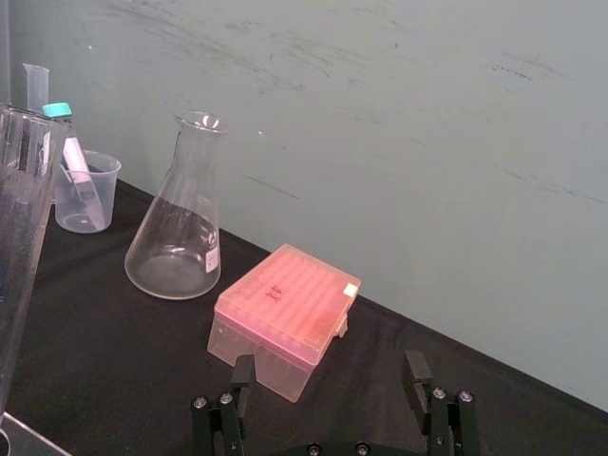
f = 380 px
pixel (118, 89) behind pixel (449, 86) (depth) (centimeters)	20.2
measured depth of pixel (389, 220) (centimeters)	66.4
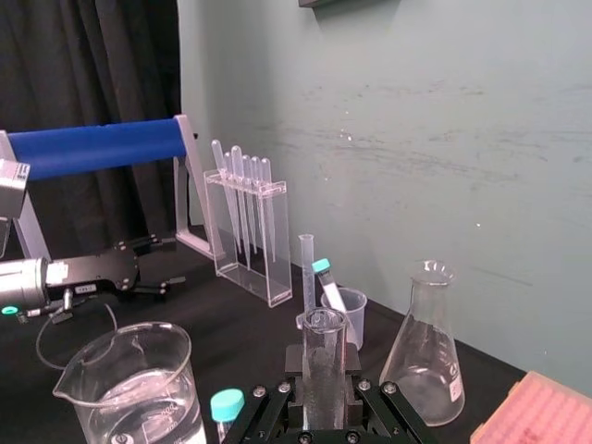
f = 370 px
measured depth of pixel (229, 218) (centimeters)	65.9
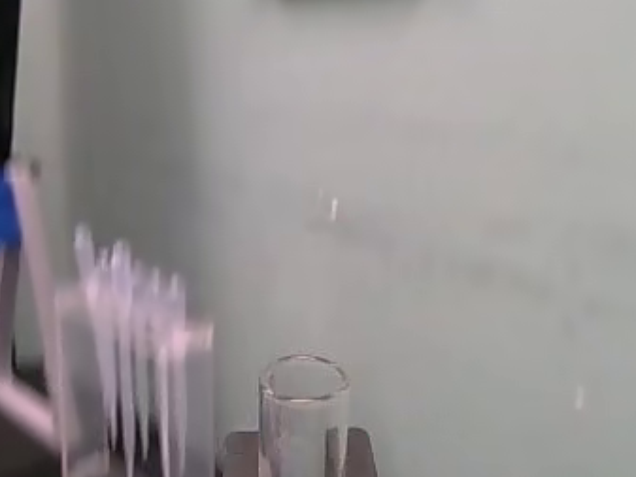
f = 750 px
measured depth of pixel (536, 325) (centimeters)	74.5
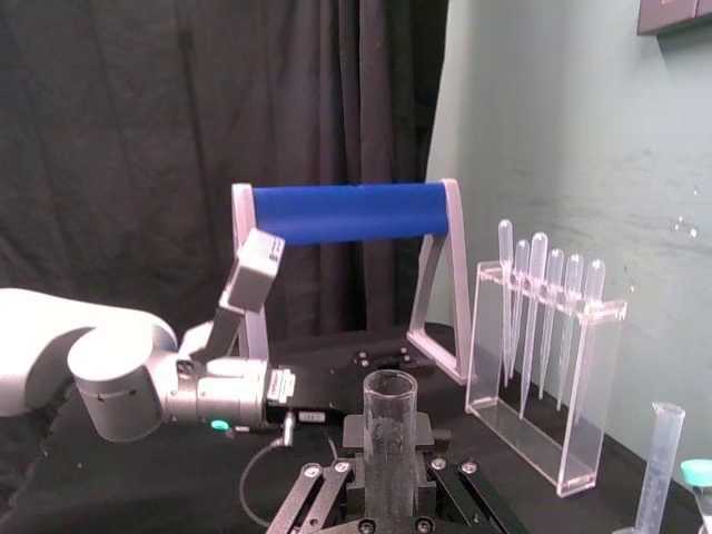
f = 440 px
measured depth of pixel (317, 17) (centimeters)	97.4
